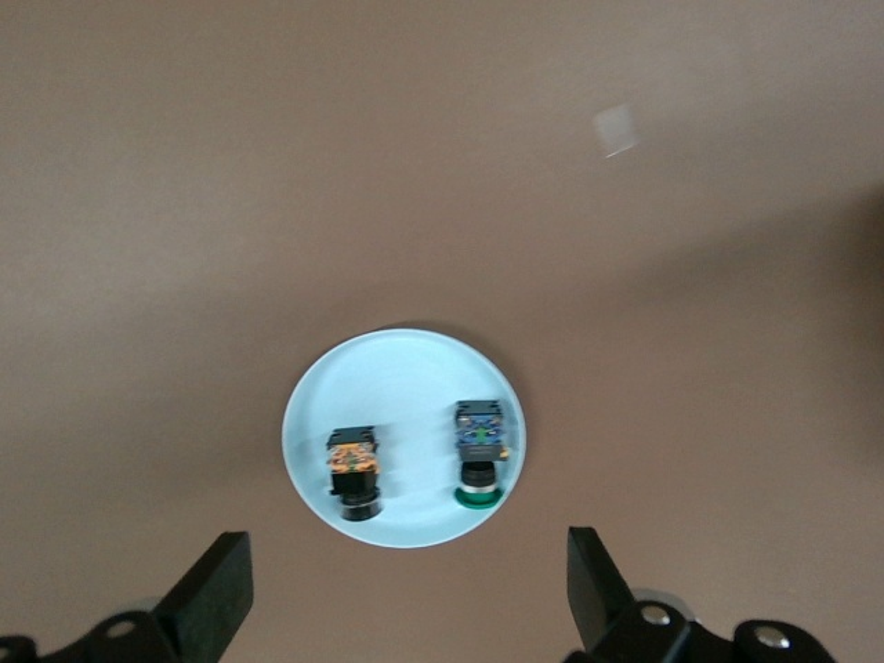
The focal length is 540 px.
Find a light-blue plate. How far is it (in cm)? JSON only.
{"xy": [394, 380], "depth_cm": 41.4}
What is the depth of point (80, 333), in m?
0.400
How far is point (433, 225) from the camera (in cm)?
38.5
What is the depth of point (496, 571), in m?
0.463
